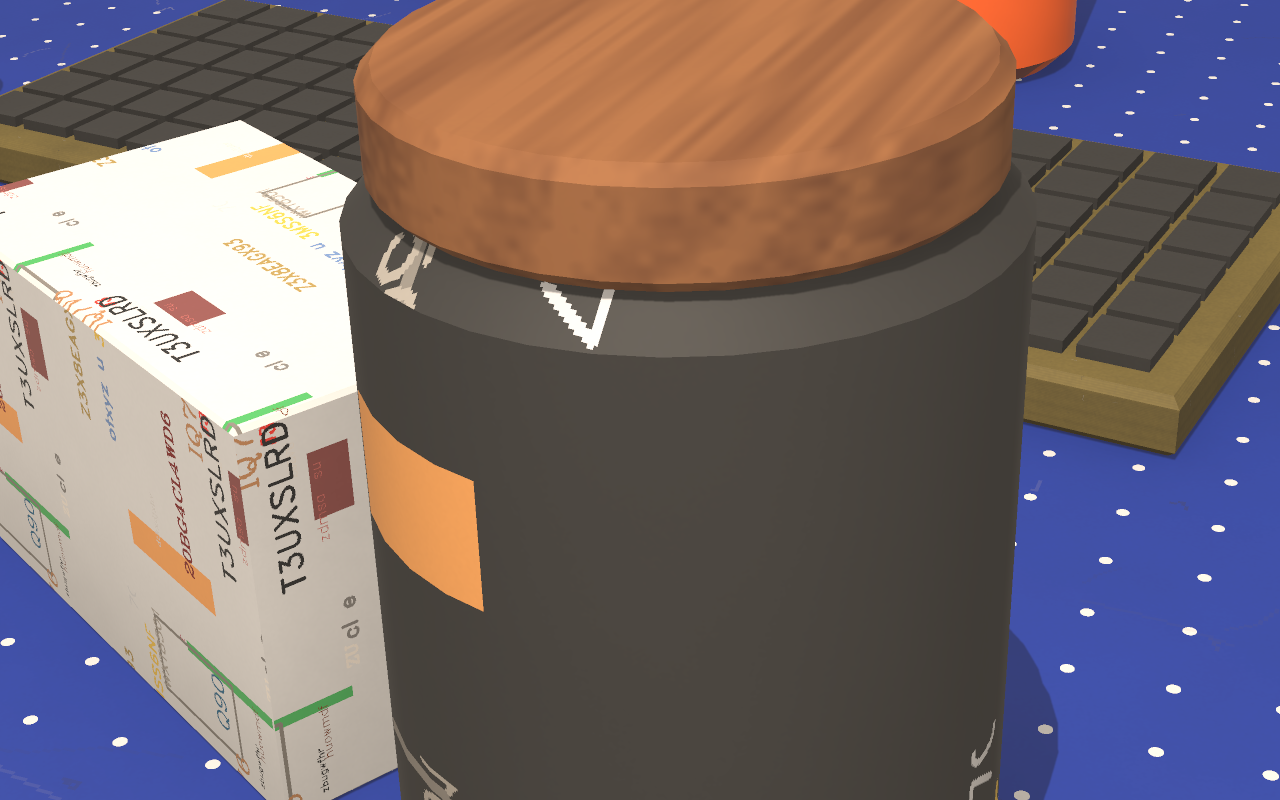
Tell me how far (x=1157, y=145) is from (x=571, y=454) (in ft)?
1.270

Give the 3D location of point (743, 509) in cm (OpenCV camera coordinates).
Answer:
(1.1, 1.2, 23.0)

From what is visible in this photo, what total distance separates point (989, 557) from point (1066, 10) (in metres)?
0.400

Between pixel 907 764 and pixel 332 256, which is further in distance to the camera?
pixel 332 256

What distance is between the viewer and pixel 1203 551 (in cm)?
39.5

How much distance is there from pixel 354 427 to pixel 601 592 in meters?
0.087

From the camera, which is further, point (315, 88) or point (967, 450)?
point (315, 88)

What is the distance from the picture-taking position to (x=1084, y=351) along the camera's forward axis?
43.5cm

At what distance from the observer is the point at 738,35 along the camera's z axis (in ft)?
0.825

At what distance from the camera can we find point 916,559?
24.3cm

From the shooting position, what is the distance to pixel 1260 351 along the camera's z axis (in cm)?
46.6

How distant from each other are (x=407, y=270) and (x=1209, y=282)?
0.888ft

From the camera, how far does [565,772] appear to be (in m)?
0.251

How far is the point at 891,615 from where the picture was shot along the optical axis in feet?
0.801

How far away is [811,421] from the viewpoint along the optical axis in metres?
0.227

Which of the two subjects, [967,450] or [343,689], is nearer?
[967,450]

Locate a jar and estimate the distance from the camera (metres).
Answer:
(692, 395), 0.223 metres

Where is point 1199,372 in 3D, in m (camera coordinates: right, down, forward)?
(0.116, -0.006, 0.431)
